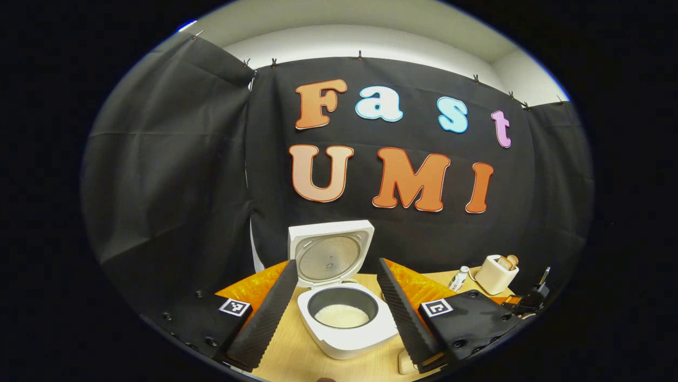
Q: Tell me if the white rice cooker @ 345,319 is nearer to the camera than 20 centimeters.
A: No
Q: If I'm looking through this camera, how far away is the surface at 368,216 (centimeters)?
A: Approximately 82.9 centimeters.
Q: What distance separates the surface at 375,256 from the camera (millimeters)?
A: Roughly 843 millimeters from the viewpoint.
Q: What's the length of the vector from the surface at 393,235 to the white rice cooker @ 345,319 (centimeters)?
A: I'd say 53.0 centimeters.
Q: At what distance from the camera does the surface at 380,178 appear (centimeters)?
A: About 79.3 centimeters.
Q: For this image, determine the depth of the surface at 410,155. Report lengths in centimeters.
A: Close to 75.0 centimeters.
